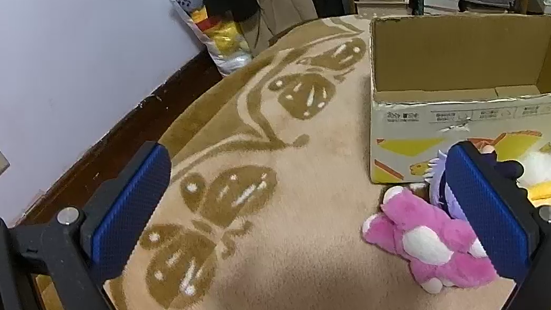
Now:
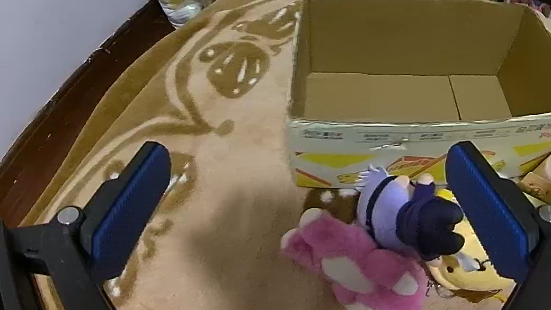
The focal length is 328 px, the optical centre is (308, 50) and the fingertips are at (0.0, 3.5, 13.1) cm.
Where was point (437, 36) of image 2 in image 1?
[482, 49]
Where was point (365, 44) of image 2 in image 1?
[422, 61]
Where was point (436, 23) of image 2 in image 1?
[480, 38]
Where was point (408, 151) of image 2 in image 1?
[470, 132]
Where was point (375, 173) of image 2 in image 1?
[443, 158]
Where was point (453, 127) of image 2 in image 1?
[505, 103]
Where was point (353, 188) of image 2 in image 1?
[422, 181]
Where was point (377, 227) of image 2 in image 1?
[450, 201]
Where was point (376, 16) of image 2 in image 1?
[430, 35]
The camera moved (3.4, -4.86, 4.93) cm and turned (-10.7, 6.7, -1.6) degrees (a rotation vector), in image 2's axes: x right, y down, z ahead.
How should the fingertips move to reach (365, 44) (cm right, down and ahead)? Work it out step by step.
In image 1: (422, 61)
Lens distortion: small
Corrected for the turn = (422, 61) rotated by (10.7, -6.7, 1.6) degrees = (382, 3)
Parallax in y = 3 - 44 = -41 px
Pixels from centre = 3 - 50 = -47 px
Depth = (focal length * move down - pixels from centre * move ahead) / parallax = (328 * (-4.86) - (-47) * 4.93) / (-41) = (-1594.08 - (-231.71)) / (-41) = -1362.37 / (-41) = 33.2 cm
Right of the camera = (x - centre x) * depth / focal length = (365 - 308) * 33.2 / 328 = 5.8 cm
Down from the camera = (y - centre y) * depth / focal length = (44 - 50) * 33.2 / 328 = -0.6 cm
Offset = (right, down, depth) - fingertips = (5.8, -0.6, 33.2) - (0.0, 3.5, 13.1) = (5.8, -4.1, 20.1) cm
Between the fingers? no
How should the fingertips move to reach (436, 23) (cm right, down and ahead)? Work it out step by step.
In image 1: (480, 38)
Lens distortion: noticeable, but triangulation still works here
Corrected for the turn = (480, 38) rotated by (10.7, -6.7, 1.6) degrees = (438, -18)
Parallax in y = -18 - 23 = -41 px
Pixels from centre = -18 - 50 = -68 px
Depth = (focal length * move down - pixels from centre * move ahead) / parallax = (328 * (-4.86) - (-68) * 4.93) / (-41) = (-1594.08 - (-335.24)) / (-41) = -1258.84 / (-41) = 30.7 cm
Right of the camera: about 12.7 cm
Down from the camera: about -2.6 cm
Offset = (right, down, depth) - fingertips = (12.7, -2.6, 30.7) - (0.0, 3.5, 13.1) = (12.7, -6.1, 17.6) cm
Between the fingers? no
